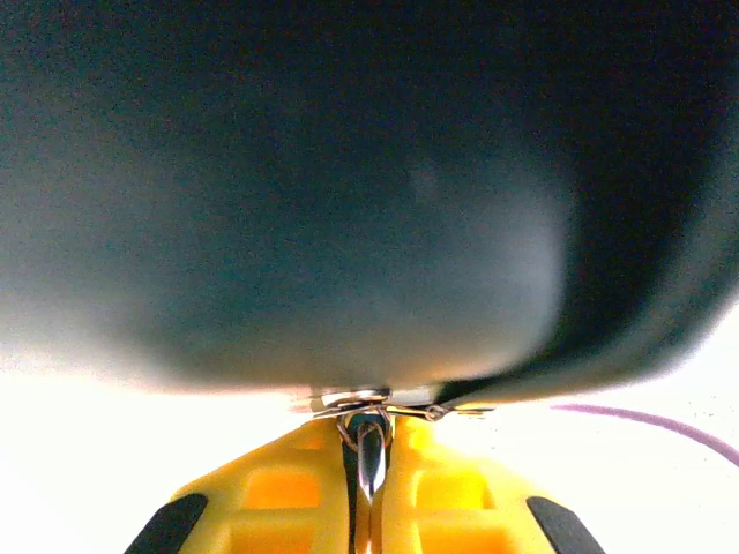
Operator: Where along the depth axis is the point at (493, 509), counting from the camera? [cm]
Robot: 6.0
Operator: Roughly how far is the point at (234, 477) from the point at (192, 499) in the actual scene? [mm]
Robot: 7
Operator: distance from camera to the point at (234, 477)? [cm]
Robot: 6.8
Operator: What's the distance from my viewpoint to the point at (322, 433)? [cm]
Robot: 8.4
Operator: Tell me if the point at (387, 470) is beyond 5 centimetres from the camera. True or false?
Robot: True
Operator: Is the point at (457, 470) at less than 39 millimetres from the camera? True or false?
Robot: False
